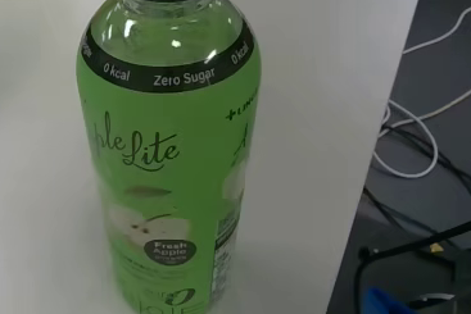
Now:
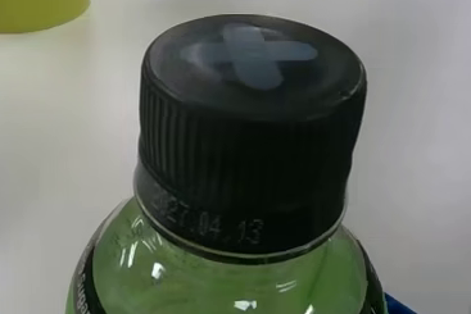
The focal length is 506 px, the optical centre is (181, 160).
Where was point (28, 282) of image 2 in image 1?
[32, 132]
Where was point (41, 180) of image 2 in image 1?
[31, 56]
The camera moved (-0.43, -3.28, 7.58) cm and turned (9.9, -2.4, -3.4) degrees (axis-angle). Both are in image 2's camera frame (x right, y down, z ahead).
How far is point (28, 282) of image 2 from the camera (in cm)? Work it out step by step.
In image 1: (32, 132)
Lens distortion: small
Without the rotation = (32, 132) rotated by (-9.9, 2.4, 3.4) degrees = (54, 211)
Parallax in y = 211 - 282 = -71 px
Pixels from centre = 211 - 160 = 51 px
Depth = (focal length × move down - pixels from centre × move ahead) / parallax = (506 × (-3.28) - 51 × 7.58) / (-71) = (-1659.68 - 386.58) / (-71) = -2046.26 / (-71) = 28.8 cm
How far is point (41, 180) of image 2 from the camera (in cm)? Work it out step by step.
In image 1: (31, 56)
Lens distortion: small
Without the rotation = (31, 56) rotated by (-9.9, 2.4, 3.4) degrees = (60, 138)
Parallax in y = 138 - 180 = -42 px
Pixels from centre = 138 - 160 = -22 px
Depth = (focal length × move down - pixels from centre × move ahead) / parallax = (506 × (-3.28) - (-22) × 7.58) / (-42) = (-1659.68 - (-166.76)) / (-42) = -1492.92 / (-42) = 35.5 cm
